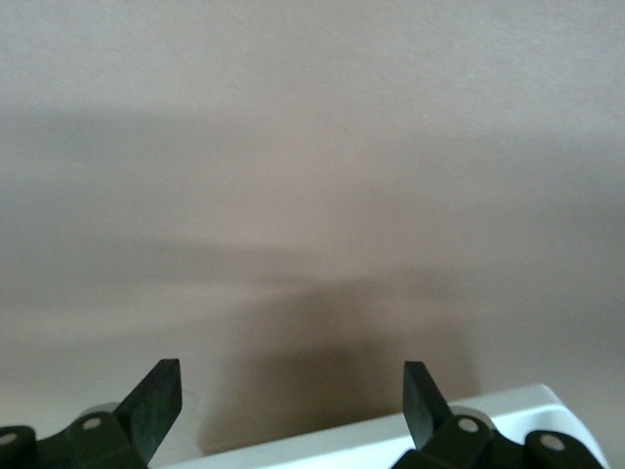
- farther from lens, the cabinet at (391, 438) or pixel (60, 243): Pixel (60, 243)
